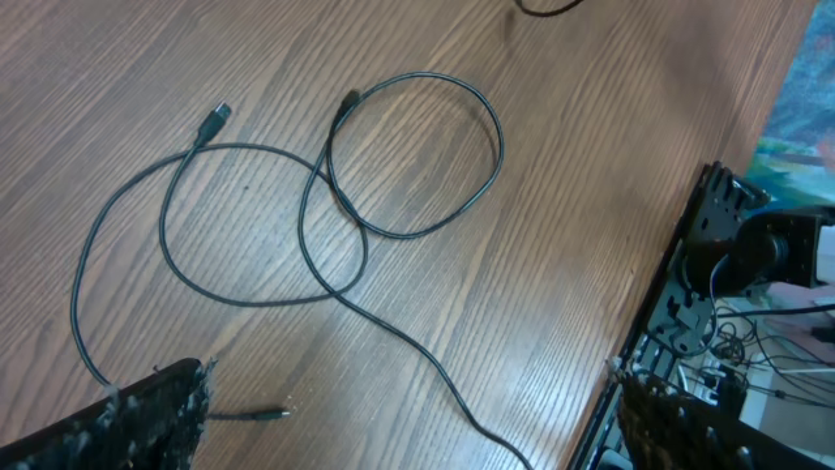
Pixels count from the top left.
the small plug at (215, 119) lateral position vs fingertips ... Left: 0.19 m.
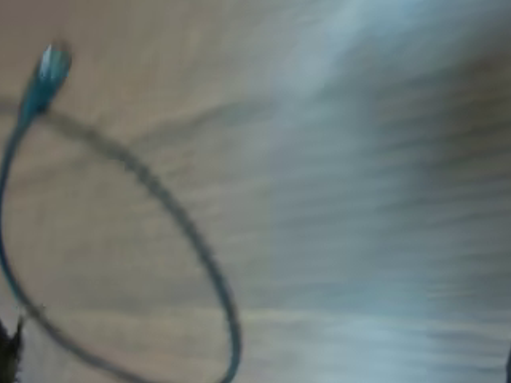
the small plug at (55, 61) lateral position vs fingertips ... Left: 0.12 m.
